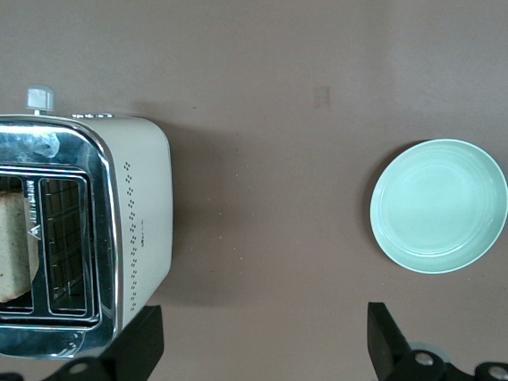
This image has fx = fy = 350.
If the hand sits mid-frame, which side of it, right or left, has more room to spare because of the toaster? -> right
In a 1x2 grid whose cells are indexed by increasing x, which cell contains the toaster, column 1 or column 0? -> column 0
